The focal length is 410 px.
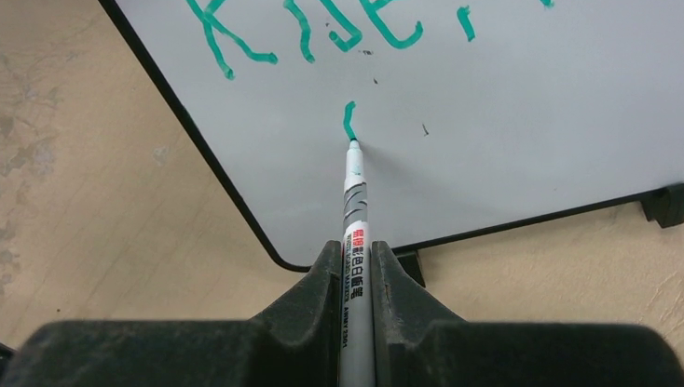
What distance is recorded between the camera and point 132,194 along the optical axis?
328 millimetres

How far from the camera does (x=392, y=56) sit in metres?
0.18

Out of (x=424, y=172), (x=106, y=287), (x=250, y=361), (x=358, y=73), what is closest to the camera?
(x=250, y=361)

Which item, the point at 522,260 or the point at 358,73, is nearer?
the point at 358,73

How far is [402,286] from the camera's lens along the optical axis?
9.6cm

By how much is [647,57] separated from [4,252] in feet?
1.51

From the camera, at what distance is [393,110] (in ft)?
0.65

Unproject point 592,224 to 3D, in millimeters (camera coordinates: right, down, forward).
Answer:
(164, 20, 254)

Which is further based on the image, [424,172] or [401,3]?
[424,172]

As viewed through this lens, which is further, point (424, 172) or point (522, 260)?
point (522, 260)

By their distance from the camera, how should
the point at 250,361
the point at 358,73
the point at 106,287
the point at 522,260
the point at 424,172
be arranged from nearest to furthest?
the point at 250,361 < the point at 358,73 < the point at 424,172 < the point at 522,260 < the point at 106,287

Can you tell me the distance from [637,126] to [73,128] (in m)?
0.41

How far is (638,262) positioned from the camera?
0.798ft

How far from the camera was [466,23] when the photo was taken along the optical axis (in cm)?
17.0

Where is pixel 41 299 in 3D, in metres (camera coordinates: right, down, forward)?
(-0.237, 0.084, 0.326)

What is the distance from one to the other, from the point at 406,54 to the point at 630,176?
155 millimetres

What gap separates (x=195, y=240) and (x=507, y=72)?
0.796 ft

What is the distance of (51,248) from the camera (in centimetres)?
33.3

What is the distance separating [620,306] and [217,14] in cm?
27.6

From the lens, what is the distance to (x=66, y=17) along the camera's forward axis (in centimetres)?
37.8

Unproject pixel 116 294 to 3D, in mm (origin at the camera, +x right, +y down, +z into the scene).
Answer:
(-172, 77, 314)

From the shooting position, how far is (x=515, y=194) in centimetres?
23.5

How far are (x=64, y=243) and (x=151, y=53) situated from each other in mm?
233
